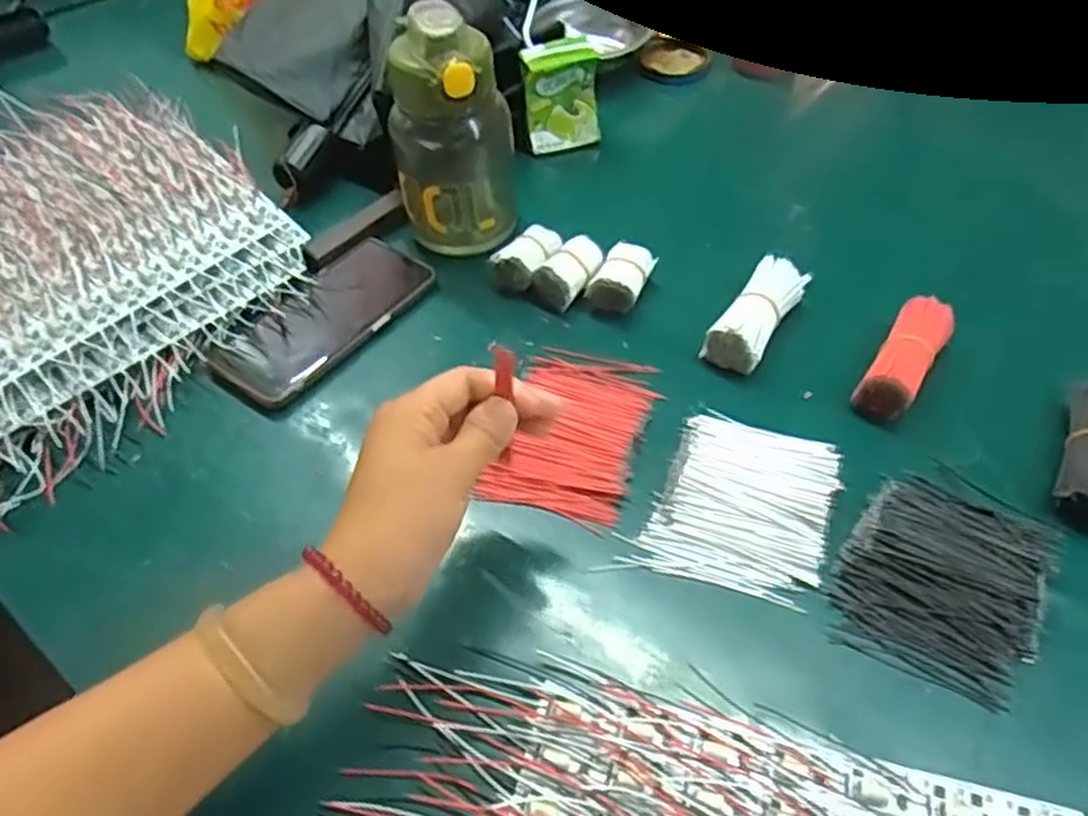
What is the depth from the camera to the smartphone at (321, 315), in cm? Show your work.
Opposite edges: (232, 389), (414, 258)
Actual size across the view ≈ 16.3 cm
Apparent size = sqrt((414 - 232)^2 + (389 - 258)^2) = 224 px
Focal length ≈ 780 px
Distance from the camera = focal length * actual size / apparent size = 780 * 16.3 / 224 = 56.8 cm
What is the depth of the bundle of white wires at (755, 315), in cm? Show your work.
Opposite edges: (790, 260), (718, 368)
Actual size across the view ≈ 9.0 cm
Apparent size = sqrt((790 - 718)^2 + (368 - 260)^2) = 130 px
Distance from the camera = focal length * actual size / apparent size = 780 * 9.0 / 130 = 54.0 cm
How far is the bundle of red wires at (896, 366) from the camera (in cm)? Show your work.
Opposite edges: (938, 298), (869, 419)
Actual size across the view ≈ 9.0 cm
Apparent size = sqrt((938 - 869)^2 + (419 - 298)^2) = 139 px
Distance from the camera = focal length * actual size / apparent size = 780 * 9.0 / 139 = 50.5 cm
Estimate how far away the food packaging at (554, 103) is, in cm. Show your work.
Opposite edges: (560, 38), (559, 152)
Actual size across the view ≈ 9.9 cm
Apparent size = sqrt((560 - 559)^2 + (152 - 38)^2) = 114 px
Distance from the camera = focal length * actual size / apparent size = 780 * 9.9 / 114 = 67.7 cm
